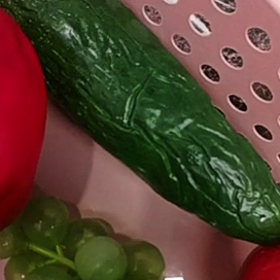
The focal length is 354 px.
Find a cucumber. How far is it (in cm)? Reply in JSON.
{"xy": [138, 100], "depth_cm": 11.1}
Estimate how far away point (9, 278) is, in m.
0.122
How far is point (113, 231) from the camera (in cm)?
14.6
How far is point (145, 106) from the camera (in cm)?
11.1
